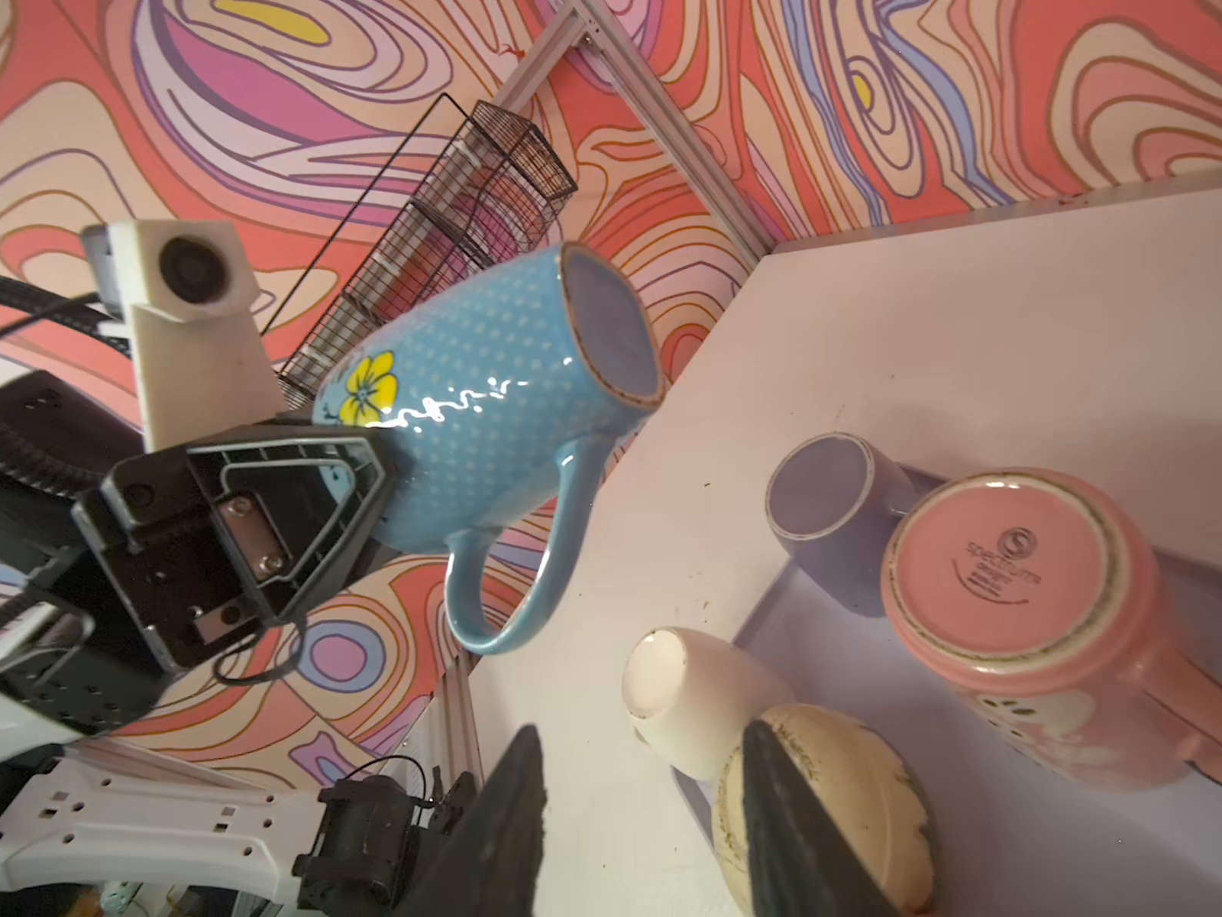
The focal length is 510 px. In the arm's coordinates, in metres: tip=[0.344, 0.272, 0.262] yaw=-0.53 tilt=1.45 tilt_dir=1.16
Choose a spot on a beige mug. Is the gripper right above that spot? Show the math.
Beige mug: pixel (880, 782)
Going straight down, the gripper lands: below the image
Gap right in the image ~ -0.015 m
Gap up in the image ~ 0.053 m
Image right, in the arm's axes = (cos(yaw), sin(yaw)) = (cos(-0.53), sin(-0.53)) = (0.863, -0.506)
Image up, in the arm's axes = (-sin(yaw), cos(yaw)) = (0.506, 0.863)
Move = gap right * image right + gap up * image up = -0.015 * (0.863, -0.506) + 0.053 * (0.506, 0.863) = (0.014, 0.053) m
Target = tip + move = (0.344, 0.272) + (0.014, 0.053) = (0.358, 0.325) m
Length of the move = sqrt(0.014**2 + 0.053**2) = 0.055 m
Lined up (within 0.02 m)? 0.055 >= 0.02, so no
